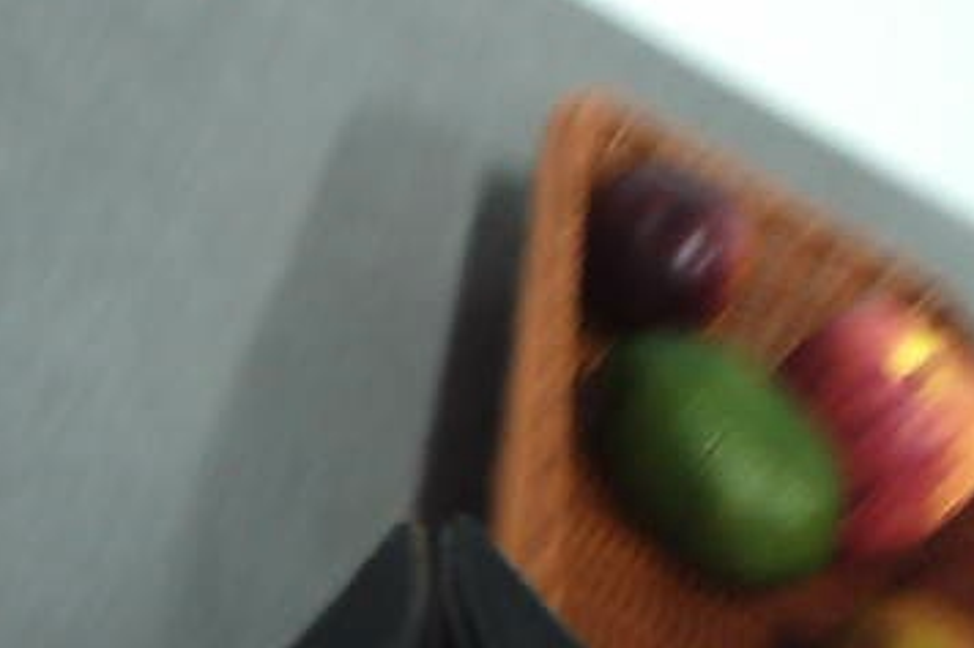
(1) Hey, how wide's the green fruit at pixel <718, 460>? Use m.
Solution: Maybe 0.056 m.
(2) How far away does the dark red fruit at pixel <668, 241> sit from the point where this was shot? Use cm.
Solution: The dark red fruit at pixel <668, 241> sits about 41.3 cm away.
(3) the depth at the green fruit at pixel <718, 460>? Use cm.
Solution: Approximately 34.1 cm.
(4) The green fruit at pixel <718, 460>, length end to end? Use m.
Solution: Roughly 0.083 m.
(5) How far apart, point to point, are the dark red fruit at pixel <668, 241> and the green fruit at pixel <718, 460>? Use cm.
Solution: Somewhere around 9.5 cm.
